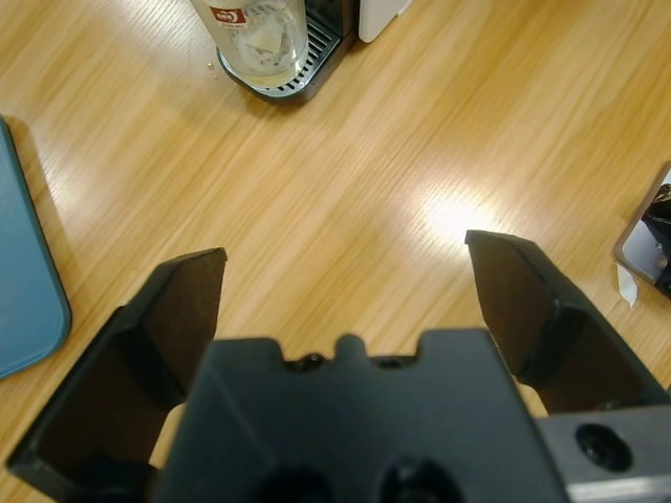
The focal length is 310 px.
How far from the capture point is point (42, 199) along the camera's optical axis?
266 millimetres

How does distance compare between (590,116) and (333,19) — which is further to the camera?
(590,116)

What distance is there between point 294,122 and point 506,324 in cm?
24.6

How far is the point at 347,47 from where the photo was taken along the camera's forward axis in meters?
0.260

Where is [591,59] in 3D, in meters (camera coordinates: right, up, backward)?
(0.224, 0.192, -0.272)

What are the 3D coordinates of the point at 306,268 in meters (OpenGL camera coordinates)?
(-0.031, 0.003, -0.264)

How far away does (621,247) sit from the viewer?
0.260 meters

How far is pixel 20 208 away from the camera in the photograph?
10.36 inches

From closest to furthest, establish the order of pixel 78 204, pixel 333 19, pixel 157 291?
pixel 157 291, pixel 333 19, pixel 78 204

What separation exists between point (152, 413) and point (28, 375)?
0.949 feet

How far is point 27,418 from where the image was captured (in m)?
0.258

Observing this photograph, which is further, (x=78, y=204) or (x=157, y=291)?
(x=78, y=204)

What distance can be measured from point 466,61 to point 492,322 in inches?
10.65

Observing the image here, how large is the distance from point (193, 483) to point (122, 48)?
0.369 m

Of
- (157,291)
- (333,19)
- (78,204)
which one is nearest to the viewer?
(157,291)

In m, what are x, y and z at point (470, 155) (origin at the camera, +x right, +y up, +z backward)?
(0.110, 0.100, -0.269)

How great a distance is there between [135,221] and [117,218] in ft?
0.052

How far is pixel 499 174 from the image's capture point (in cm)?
26.8

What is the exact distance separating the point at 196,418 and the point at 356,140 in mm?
262

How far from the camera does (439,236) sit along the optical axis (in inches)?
10.45

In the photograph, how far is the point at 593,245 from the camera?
0.265 meters

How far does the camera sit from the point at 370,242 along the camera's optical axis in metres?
0.265

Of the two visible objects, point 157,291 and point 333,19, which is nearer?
point 157,291
